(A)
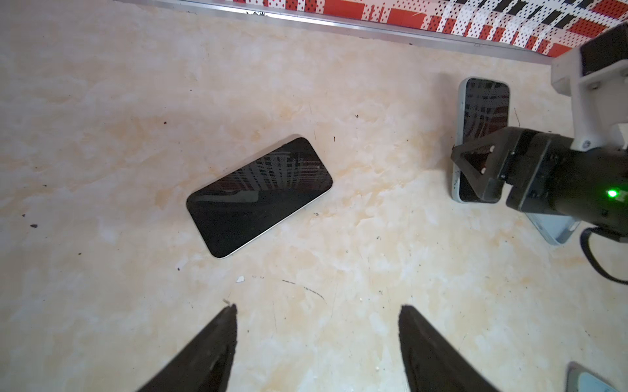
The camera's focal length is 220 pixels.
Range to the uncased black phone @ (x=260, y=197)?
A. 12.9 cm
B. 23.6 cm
B. 23.6 cm

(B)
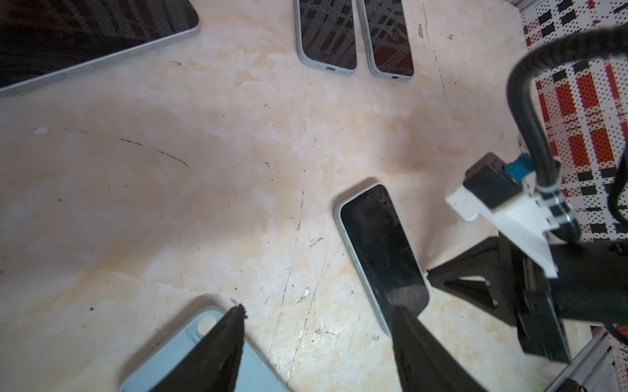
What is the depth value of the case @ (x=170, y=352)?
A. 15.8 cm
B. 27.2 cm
A. 15.8 cm

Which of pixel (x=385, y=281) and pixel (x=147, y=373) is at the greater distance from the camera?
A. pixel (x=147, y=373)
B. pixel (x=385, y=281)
B. pixel (x=385, y=281)

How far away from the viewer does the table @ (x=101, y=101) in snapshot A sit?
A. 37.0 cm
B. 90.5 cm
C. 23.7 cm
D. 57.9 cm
C. 23.7 cm

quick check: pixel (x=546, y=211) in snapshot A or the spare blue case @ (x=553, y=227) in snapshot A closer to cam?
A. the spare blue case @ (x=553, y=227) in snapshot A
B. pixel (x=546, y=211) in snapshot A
B. pixel (x=546, y=211) in snapshot A

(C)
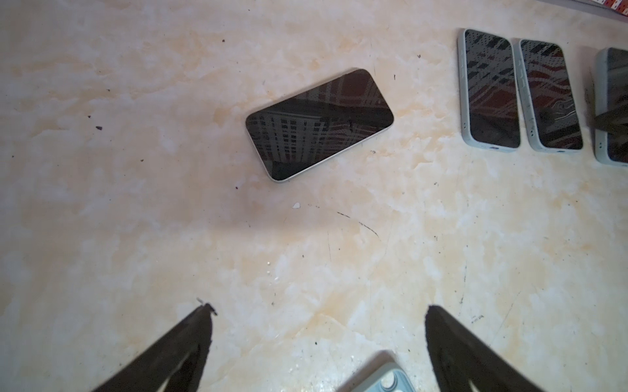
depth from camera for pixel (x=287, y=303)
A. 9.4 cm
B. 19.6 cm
B. 19.6 cm

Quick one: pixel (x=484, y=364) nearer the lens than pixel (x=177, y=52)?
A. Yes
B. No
A. Yes

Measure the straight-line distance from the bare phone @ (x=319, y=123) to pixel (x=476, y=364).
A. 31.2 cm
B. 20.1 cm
B. 20.1 cm

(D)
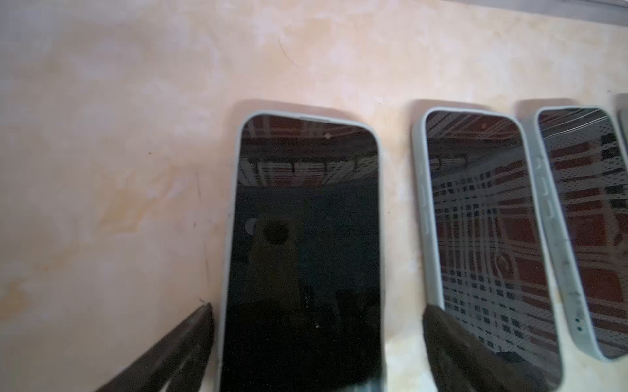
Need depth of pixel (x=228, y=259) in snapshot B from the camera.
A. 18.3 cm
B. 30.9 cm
A. 18.3 cm

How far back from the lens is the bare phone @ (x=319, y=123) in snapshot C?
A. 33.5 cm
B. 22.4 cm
B. 22.4 cm

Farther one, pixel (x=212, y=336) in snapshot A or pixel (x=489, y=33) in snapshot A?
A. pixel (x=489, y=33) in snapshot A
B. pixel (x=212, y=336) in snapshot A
A. pixel (x=489, y=33) in snapshot A

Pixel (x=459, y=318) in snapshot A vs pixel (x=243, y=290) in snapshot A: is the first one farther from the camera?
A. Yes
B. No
A. Yes

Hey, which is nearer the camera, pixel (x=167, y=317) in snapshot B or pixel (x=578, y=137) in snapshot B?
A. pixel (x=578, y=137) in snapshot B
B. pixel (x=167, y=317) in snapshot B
B. pixel (x=167, y=317) in snapshot B

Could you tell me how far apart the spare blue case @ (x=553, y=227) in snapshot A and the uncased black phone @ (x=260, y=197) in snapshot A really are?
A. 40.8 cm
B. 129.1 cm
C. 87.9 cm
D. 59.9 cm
A. 40.8 cm

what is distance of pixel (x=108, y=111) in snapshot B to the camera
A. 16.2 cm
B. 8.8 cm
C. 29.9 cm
A. 16.2 cm

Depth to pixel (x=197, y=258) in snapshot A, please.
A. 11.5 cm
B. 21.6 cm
B. 21.6 cm

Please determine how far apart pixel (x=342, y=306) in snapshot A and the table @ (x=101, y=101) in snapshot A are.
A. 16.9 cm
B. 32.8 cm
B. 32.8 cm

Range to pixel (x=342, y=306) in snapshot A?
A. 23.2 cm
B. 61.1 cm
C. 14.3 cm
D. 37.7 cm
A. 23.2 cm

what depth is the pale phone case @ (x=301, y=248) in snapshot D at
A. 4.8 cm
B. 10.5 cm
B. 10.5 cm

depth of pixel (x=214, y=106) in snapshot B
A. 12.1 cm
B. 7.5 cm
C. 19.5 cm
C. 19.5 cm

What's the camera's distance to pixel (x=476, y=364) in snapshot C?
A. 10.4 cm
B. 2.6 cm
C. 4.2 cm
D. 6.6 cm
D. 6.6 cm

